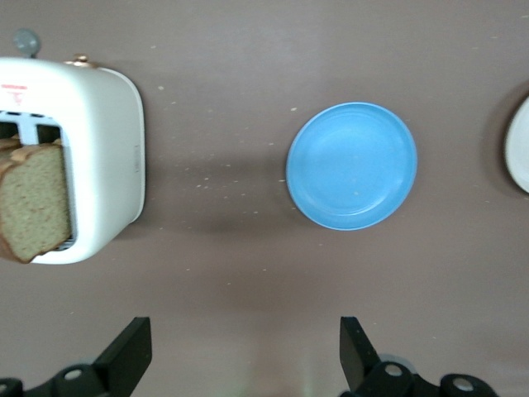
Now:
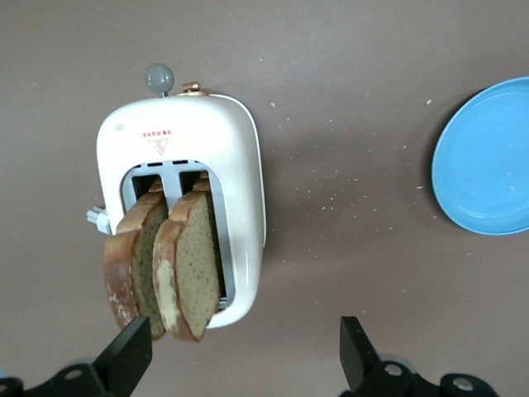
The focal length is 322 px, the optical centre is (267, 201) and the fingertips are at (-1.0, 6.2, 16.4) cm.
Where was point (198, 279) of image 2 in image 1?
[32, 212]
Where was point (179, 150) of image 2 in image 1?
[34, 105]
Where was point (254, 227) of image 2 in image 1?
[103, 182]
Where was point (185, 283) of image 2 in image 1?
[11, 210]
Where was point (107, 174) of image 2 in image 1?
out of view
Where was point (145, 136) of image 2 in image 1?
[4, 87]
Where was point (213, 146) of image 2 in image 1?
[66, 108]
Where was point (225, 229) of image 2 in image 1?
[71, 179]
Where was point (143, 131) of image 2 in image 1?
[3, 82]
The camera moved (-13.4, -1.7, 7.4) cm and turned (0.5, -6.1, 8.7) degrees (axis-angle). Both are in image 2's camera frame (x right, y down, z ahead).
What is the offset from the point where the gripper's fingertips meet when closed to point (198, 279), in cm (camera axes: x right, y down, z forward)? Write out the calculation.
In image 1: (32, 212)
Lens distortion: small
Without the rotation = (32, 212) rotated by (-0.5, 6.1, -8.7) degrees = (85, 245)
Disparity in x = 85 - 198 = -113 px
Pixels from centre = 85 - 267 = -182 px
Depth = (focal length · move right - pixels from centre · move ahead) / disparity = (322 · (-13.4) - (-182) · 7.4) / (-113) = (-4314.8 - (-1346.8)) / (-113) = -2968 / (-113) = 26.3 cm
Right of the camera = (x - centre x) · depth / focal length = (198 - 267) · 26.3 / 322 = -5.6 cm
Down from the camera = (y - centre y) · depth / focal length = (279 - 201) · 26.3 / 322 = 6.4 cm
Offset = (right, down, depth) - fingertips = (-5.6, 6.4, 26.3) - (-1.0, 6.2, 16.4) = (-4.6, 0.2, 9.9) cm
Between the fingers? no
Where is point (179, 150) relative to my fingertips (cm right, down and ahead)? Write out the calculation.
In image 1: (34, 105)
Lens distortion: small
Without the rotation = (34, 105) rotated by (-0.5, 6.1, -8.7) degrees = (73, 146)
Disparity in x = 73 - 179 = -106 px
Pixels from centre = 73 - 267 = -194 px
Depth = (focal length · move right - pixels from centre · move ahead) / disparity = (322 · (-13.4) - (-194) · 7.4) / (-106) = (-4314.8 - (-1435.6)) / (-106) = -2879.2 / (-106) = 27.2 cm
Right of the camera = (x - centre x) · depth / focal length = (179 - 267) · 27.2 / 322 = -7.4 cm
Down from the camera = (y - centre y) · depth / focal length = (150 - 201) · 27.2 / 322 = -4.3 cm
Offset = (right, down, depth) - fingertips = (-7.4, -4.3, 27.2) - (-1.0, 6.2, 16.4) = (-6.4, -10.5, 10.8) cm
Between the fingers? no
